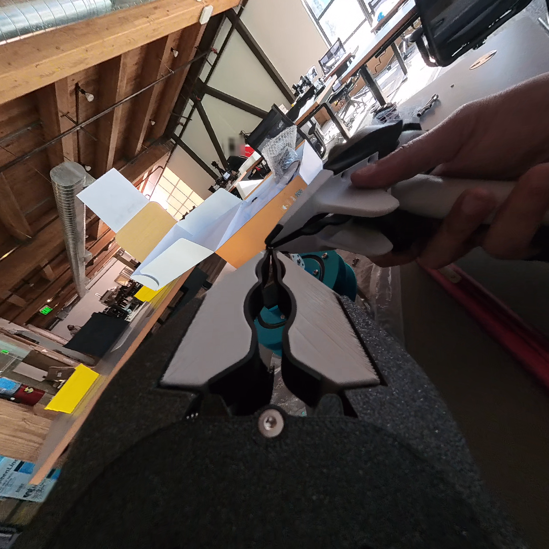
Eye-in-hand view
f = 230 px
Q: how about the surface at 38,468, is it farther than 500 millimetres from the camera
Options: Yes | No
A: Yes
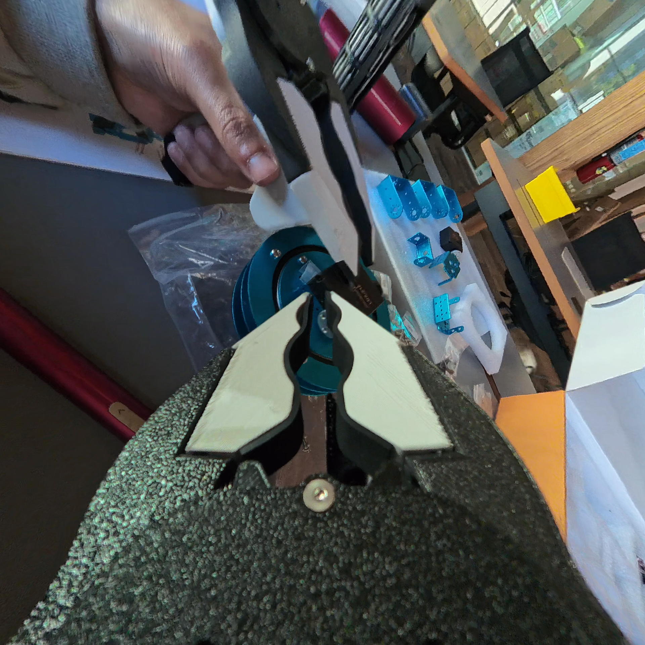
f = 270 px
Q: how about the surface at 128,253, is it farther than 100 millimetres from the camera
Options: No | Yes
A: Yes
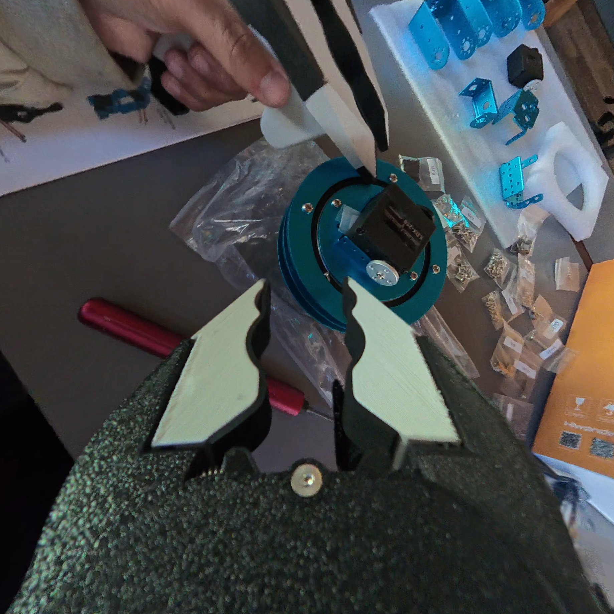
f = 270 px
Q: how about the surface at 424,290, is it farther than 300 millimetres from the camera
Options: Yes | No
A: No
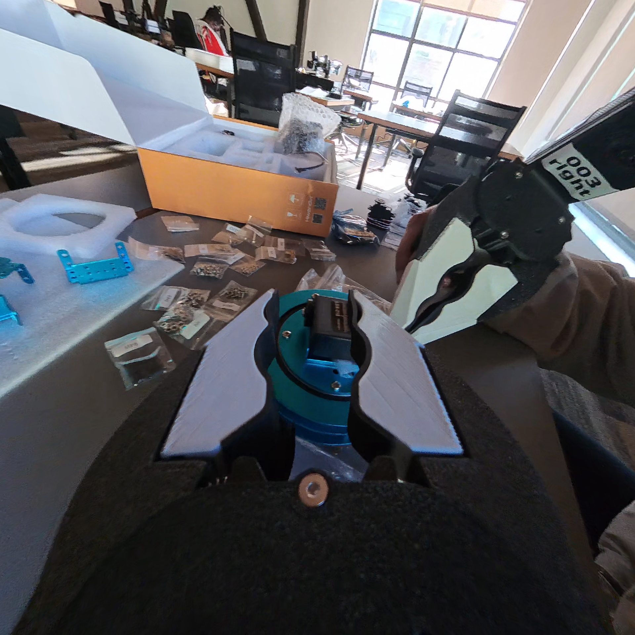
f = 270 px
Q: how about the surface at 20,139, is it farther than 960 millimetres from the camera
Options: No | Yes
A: Yes
